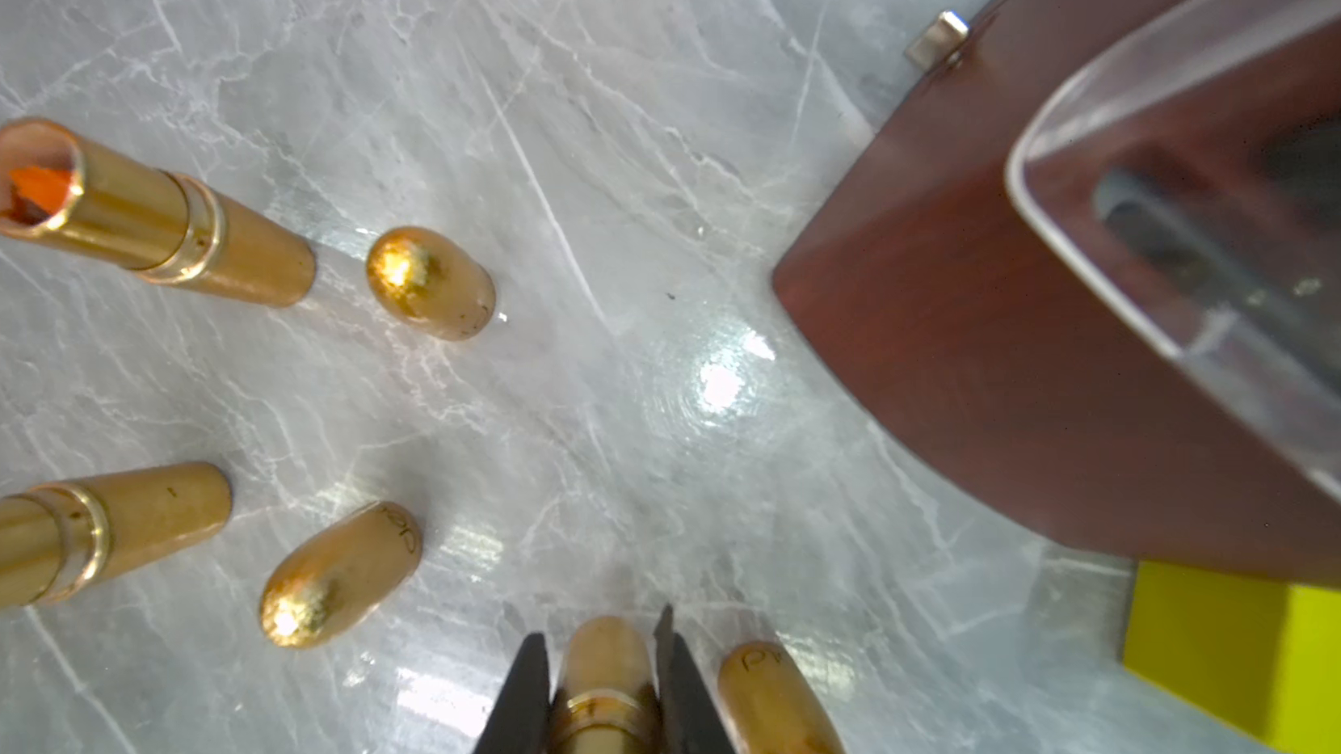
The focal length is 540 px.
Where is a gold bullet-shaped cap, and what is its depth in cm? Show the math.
Location: (343, 570)
Endpoints: (262, 627), (417, 524)
Span in pixels = sqrt((417 - 262)^2 + (627 - 524)^2) = 186 px
Real span: about 3.6 cm
Depth = focal length * real span / span in pixels = 540 * 3.6 / 186 = 10.5 cm
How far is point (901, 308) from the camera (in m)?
0.094
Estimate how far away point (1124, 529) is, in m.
0.099
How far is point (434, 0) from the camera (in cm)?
13.7
